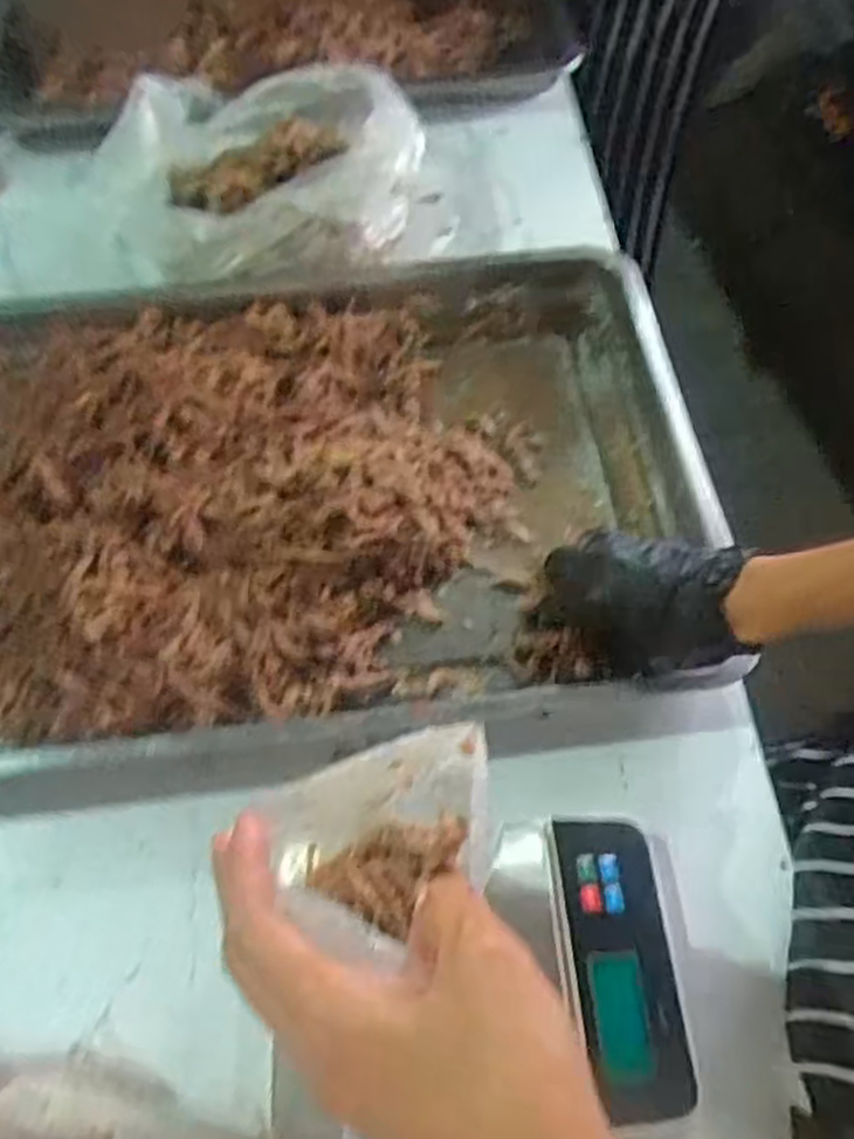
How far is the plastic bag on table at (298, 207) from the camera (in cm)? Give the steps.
Edge pixels: (98, 179), (423, 160)
True span ≈ 27.7 cm
Span in the image = sqrt((423 - 98)^2 + (179 - 160)^2) = 326 px
Focal length ≈ 880 px
Depth = focal length * true span / span in the image = 880 * 27.7 / 326 = 74.8 cm
